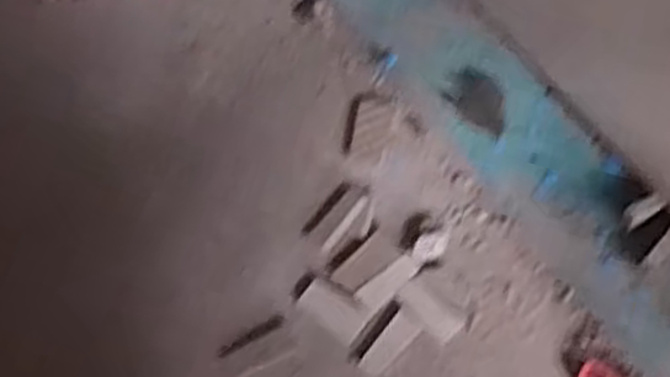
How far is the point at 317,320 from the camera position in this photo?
2.125ft

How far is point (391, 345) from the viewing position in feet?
2.078

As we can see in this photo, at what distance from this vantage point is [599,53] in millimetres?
643

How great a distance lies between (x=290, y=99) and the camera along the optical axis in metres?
0.714

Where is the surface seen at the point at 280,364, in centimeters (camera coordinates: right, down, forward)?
(-3.7, 12.3, 64.2)

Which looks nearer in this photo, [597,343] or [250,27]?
[597,343]

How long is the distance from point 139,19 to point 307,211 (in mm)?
230

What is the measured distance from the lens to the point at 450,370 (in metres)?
0.627

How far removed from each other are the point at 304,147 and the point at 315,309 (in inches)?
5.12

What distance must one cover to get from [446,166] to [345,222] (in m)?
0.087

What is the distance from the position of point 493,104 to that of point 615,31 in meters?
0.109

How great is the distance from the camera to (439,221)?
661 millimetres

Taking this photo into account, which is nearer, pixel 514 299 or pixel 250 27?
pixel 514 299

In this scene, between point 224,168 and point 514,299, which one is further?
point 224,168

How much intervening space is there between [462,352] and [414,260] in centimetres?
7.4

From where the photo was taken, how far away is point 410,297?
64.2 centimetres

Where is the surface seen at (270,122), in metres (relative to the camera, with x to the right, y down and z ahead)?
(-0.051, -0.053, 0.712)

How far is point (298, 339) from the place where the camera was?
0.646m

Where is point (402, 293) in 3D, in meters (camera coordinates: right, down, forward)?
(0.049, 0.076, 0.644)

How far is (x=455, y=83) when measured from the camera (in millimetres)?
669

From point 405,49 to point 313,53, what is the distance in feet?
0.259
